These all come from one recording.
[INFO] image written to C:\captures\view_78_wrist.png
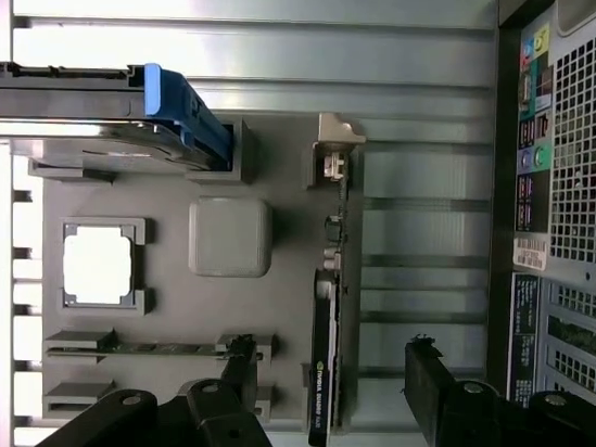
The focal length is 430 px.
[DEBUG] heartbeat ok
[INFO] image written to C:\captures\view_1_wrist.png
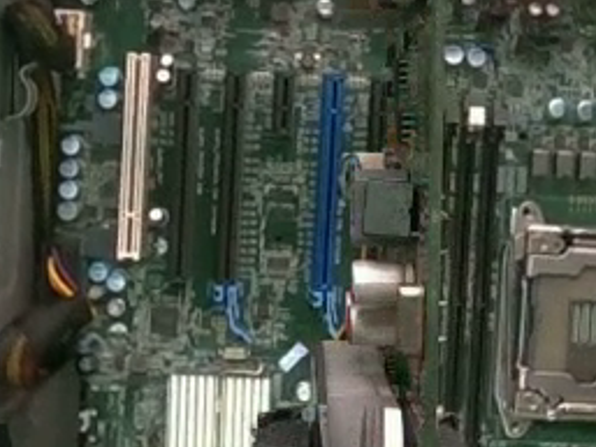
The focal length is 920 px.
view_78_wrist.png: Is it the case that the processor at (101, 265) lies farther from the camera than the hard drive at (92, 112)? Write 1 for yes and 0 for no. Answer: 1
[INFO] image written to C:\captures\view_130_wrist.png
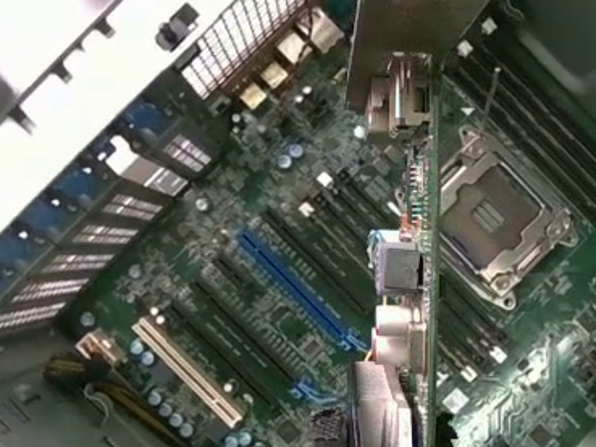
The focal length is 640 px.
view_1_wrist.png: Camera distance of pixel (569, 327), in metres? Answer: 0.395 metres from the camera.
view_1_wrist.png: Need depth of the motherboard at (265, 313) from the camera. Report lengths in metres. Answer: Approximately 0.392 metres.
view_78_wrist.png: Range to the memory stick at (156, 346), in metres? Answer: That's 0.283 metres.
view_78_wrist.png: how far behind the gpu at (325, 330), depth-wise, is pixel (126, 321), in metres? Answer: It's 0.073 metres deeper.
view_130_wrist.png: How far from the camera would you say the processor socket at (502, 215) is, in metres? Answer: That's 0.387 metres.
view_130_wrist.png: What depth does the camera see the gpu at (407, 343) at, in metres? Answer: Estimated at 0.138 metres.
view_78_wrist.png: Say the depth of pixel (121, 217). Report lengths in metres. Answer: 0.284 metres, roughly.
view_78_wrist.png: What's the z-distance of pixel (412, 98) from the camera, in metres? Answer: Pixel (412, 98) sits about 0.293 metres away.
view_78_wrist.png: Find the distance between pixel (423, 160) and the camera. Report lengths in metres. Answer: It's 0.293 metres away.
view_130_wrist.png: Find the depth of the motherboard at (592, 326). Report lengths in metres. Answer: Roughly 0.382 metres.
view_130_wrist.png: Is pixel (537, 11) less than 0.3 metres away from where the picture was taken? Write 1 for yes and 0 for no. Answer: 0
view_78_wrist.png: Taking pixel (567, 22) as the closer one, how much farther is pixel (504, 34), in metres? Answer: Pixel (504, 34) sits 0.047 metres further back.
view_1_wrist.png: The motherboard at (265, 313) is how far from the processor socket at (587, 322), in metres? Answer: Somewhere around 0.139 metres.
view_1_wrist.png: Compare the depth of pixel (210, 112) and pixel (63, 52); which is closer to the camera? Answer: That would be pixel (63, 52).
